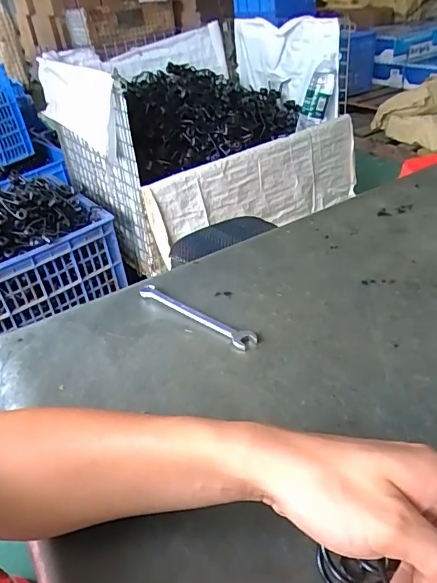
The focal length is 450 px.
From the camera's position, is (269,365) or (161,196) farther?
(161,196)

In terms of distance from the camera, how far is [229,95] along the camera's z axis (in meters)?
1.77

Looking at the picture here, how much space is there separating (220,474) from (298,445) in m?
0.05

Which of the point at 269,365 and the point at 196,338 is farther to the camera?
the point at 196,338

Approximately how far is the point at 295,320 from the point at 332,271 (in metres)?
0.10

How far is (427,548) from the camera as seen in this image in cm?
22.1

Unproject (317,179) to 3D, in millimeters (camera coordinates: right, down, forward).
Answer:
(400, -452, 1816)

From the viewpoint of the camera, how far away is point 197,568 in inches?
11.76

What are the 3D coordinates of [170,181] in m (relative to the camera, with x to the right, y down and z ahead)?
(-0.154, -0.355, 1.454)

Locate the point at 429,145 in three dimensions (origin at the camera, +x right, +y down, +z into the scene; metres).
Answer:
(1.101, -0.763, 2.357)

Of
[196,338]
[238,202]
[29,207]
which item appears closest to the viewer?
[196,338]

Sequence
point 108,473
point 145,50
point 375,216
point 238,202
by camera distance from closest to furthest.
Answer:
point 108,473 < point 375,216 < point 238,202 < point 145,50

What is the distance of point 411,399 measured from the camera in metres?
0.40

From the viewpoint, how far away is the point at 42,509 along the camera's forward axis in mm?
299

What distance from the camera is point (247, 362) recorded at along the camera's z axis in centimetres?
45.4

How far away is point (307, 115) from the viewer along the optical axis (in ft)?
5.87

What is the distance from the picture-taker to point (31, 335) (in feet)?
1.68

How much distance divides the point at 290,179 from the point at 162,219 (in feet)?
1.77

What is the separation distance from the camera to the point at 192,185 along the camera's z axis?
1502 millimetres

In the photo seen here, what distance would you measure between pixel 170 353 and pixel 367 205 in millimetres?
399

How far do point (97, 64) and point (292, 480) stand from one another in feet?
6.19

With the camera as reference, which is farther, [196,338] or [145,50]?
[145,50]

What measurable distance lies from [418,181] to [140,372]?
0.56 metres
